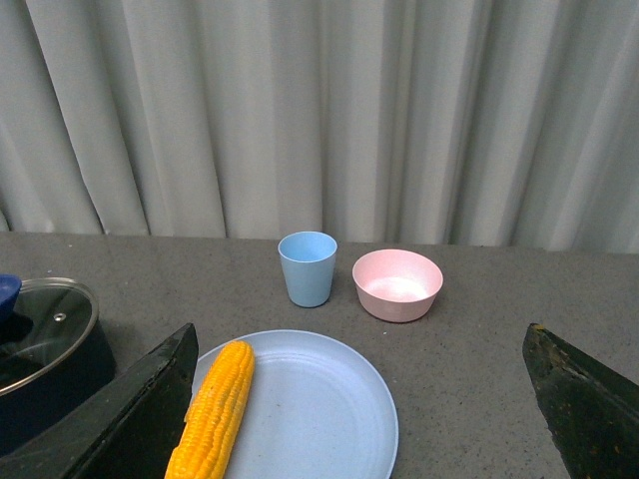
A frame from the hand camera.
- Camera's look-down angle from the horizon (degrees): 30 degrees
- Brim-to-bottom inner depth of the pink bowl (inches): 1.7 inches
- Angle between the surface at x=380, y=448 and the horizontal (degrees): 35 degrees
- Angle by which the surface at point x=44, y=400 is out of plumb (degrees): 7 degrees
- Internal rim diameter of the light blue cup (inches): 2.9 inches
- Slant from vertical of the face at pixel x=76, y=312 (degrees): 52 degrees
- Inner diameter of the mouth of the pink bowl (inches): 4.3 inches
